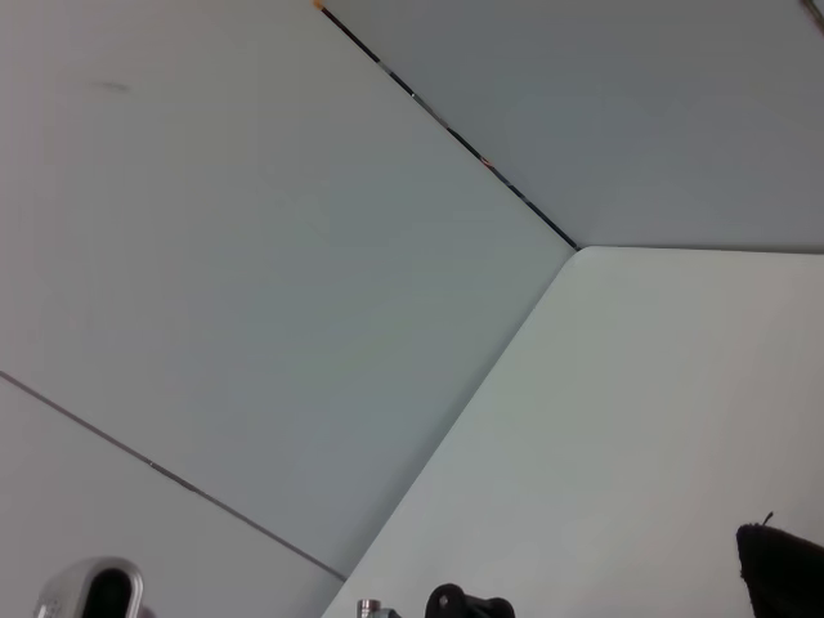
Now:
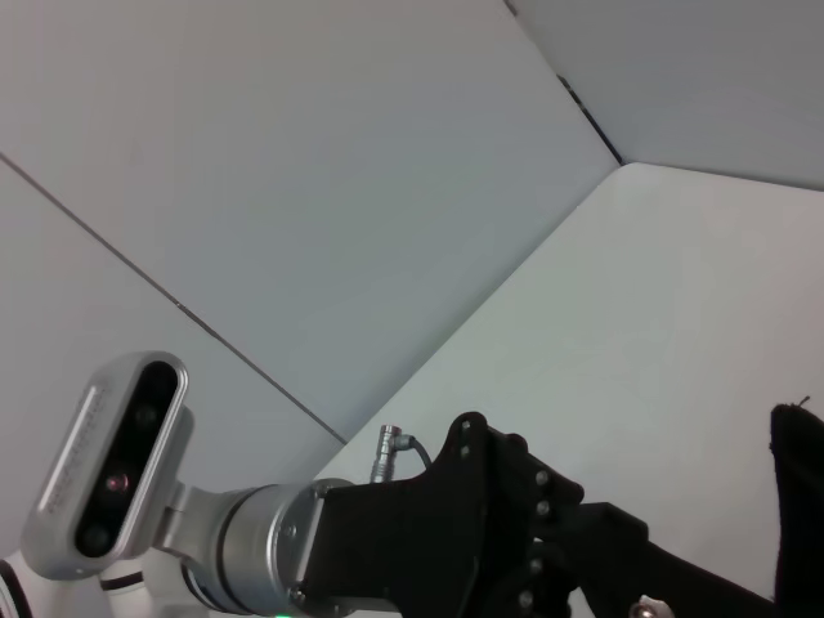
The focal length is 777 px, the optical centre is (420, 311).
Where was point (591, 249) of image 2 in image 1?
[561, 338]
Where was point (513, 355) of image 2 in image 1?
[500, 461]
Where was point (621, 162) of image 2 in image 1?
[576, 248]
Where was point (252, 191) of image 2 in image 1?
[212, 336]
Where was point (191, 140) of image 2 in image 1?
[143, 297]
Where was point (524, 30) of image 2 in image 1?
[458, 140]
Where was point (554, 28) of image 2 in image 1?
[485, 135]
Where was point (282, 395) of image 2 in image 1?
[271, 540]
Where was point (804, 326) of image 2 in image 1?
[781, 391]
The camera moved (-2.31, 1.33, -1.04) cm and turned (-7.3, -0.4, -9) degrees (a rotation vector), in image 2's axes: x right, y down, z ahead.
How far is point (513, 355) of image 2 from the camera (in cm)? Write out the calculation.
Match in image 1: (500, 461)
Lens distortion: small
Without the rotation = (500, 461) rotated by (7.3, 0.4, 9) degrees = (488, 372)
Shift in x = 488 - 513 = -25 px
Pixels from centre = 488 - 420 = 68 px
Depth = (focal length * move right - pixels from centre * move ahead) / shift = (777 * (-2.31) - 68 * (-1.04)) / (-25) = (-1794.87 - (-70.72)) / (-25) = -1724.15 / (-25) = 69.0 cm
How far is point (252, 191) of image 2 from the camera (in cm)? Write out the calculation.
Match in image 1: (212, 336)
Lens distortion: small
Without the rotation = (212, 336) rotated by (7.3, 0.4, 9) degrees = (223, 205)
Shift in x = 223 - 252 = -29 px
Pixels from centre = 223 - 420 = -197 px
Depth = (focal length * move right - pixels from centre * move ahead) / shift = (777 * (-2.31) - (-197) * (-1.04)) / (-29) = (-1794.87 - 204.88) / (-29) = -1999.75 / (-29) = 69.0 cm
